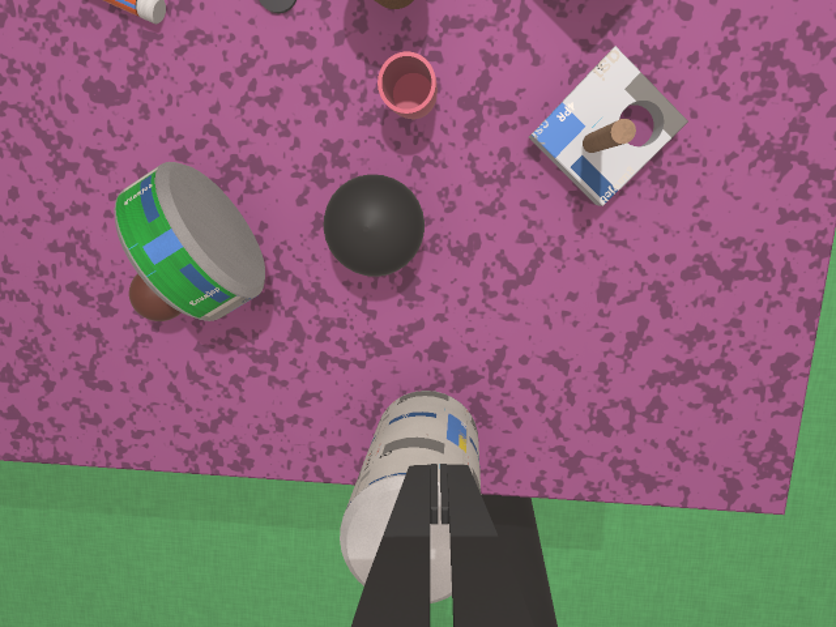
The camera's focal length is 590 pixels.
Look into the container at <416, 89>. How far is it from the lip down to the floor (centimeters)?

3.7

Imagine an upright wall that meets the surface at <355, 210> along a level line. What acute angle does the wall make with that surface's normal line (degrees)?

23

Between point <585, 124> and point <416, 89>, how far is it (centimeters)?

9.8

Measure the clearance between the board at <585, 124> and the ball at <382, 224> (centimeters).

7.2

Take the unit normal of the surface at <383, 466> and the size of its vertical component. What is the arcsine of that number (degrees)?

0

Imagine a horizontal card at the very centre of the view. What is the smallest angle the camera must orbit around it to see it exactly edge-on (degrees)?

77

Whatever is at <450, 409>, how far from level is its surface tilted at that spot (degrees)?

90

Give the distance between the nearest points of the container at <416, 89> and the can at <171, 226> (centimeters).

11.1

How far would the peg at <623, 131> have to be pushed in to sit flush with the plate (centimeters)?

6.6

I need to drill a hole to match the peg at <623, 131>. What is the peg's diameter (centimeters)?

1.1

